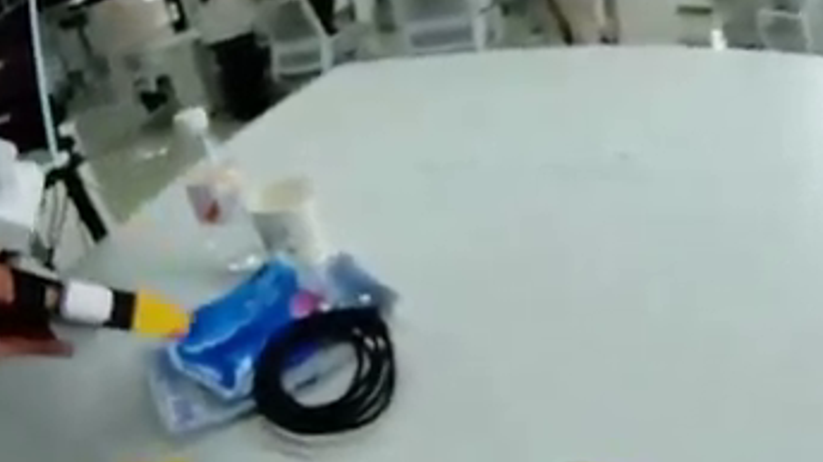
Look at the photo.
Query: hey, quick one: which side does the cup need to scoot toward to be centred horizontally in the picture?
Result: right
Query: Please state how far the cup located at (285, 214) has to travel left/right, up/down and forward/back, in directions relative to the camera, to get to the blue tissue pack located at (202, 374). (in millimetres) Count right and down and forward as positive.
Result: (-55, +127, -87)
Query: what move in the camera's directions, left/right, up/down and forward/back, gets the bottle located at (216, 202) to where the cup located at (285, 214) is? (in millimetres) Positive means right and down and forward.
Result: (+76, +13, -34)
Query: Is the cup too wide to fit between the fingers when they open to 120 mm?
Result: nope
